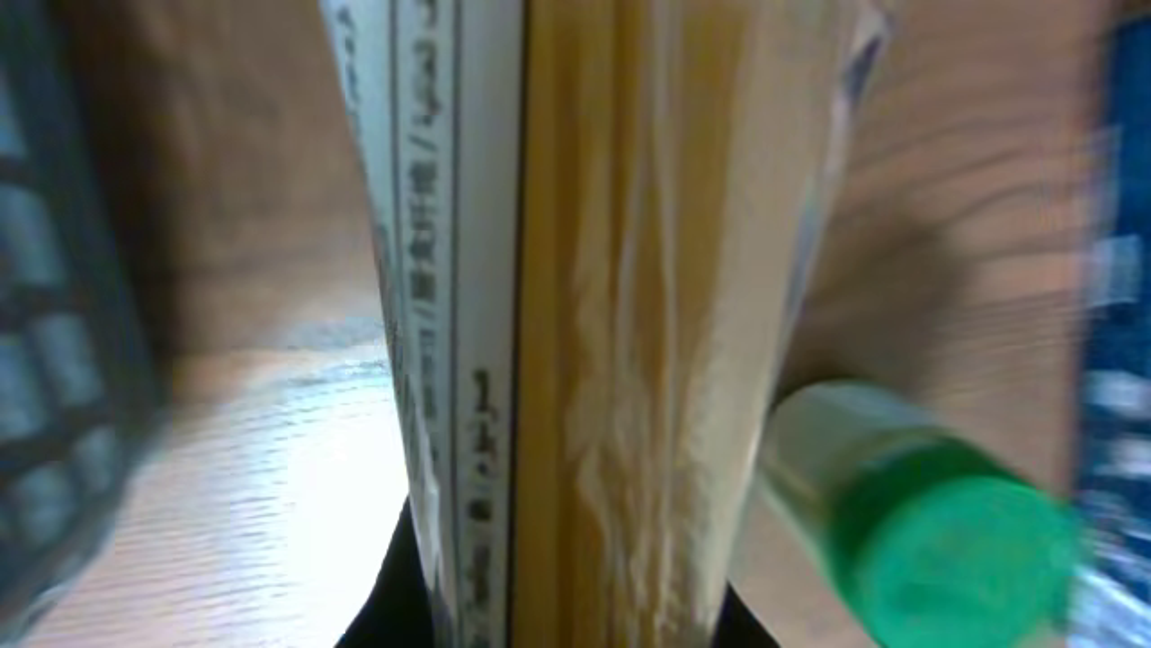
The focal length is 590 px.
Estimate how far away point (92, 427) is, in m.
0.175
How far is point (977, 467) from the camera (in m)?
0.163
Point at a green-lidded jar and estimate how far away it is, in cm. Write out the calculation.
Position in the image: (941, 540)
Opposite edges: (851, 609), (963, 443)
Size in the image = √((963 − 851)² + (609 − 443)²) = 200 px
Physical size ≈ 5.9 cm
Depth = focal length × physical size ÷ size in the image = 590 × 5.9 ÷ 200 = 17.4 cm
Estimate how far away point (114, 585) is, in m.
0.243
